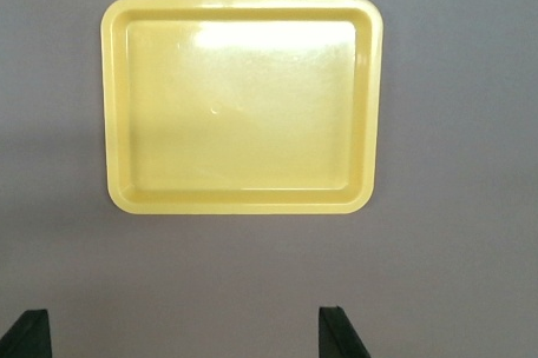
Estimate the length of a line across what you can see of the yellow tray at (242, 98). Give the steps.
Physical span ≈ 33.2 cm
Edges: (105, 105), (376, 105)
Span in the image = 376 - 105 = 271 px
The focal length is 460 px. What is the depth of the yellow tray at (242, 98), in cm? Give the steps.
Distance from the camera = focal length × physical span / span in the image = 460 × 33.2 / 271 = 56.4 cm
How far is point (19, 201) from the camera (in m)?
0.608
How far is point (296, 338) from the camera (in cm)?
63.5
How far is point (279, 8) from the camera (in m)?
0.542
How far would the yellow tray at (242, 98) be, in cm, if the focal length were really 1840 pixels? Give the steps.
Distance from the camera = focal length × physical span / span in the image = 1840 × 33.2 / 271 = 225.4 cm
